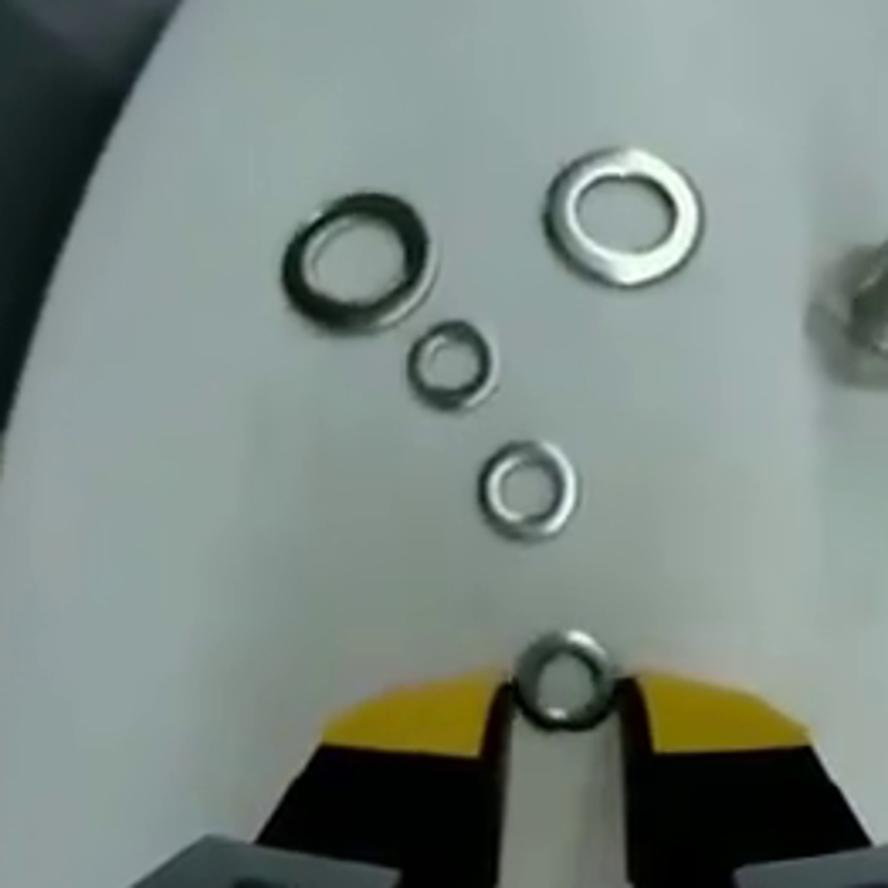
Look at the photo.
> To pass between the small washer at pixel (628, 269) and the large bolt at pixel (886, 310) without going around either, which side of the large bolt at pixel (886, 310) should the fingers skim past, right or left?
Left
> Suppose a tracker confused the two and placed the small washer at pixel (628, 269) at the large bolt at pixel (886, 310)'s location. In the image, is its error toward the right or left?
Right
